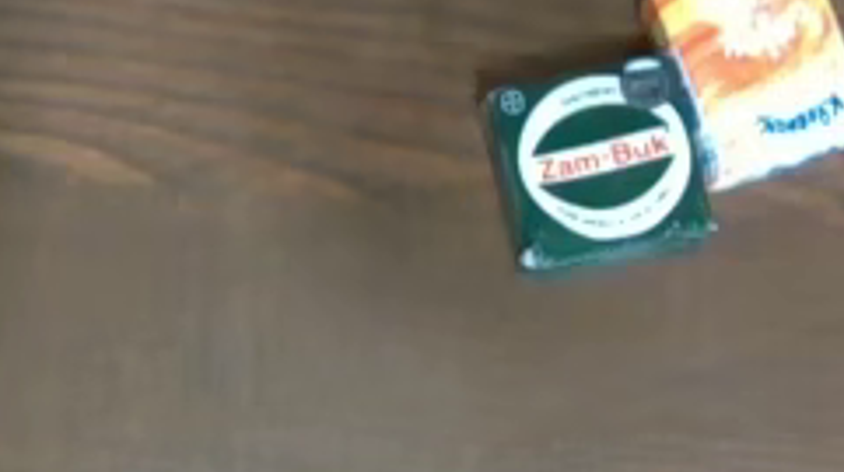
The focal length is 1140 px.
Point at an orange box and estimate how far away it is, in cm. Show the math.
Location: (754, 57)
Endpoints: (690, 82), (837, 25)
Size in pixels = √((837 − 690)² + (82 − 25)²) = 158 px
Physical size ≈ 5.0 cm
Distance from the camera = focal length × physical size ÷ size in pixels = 1140 × 5.0 ÷ 158 = 36.1 cm
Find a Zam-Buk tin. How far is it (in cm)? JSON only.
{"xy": [607, 169], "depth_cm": 37.4}
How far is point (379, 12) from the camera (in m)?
0.412
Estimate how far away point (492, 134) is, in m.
0.381
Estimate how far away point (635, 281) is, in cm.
39.3
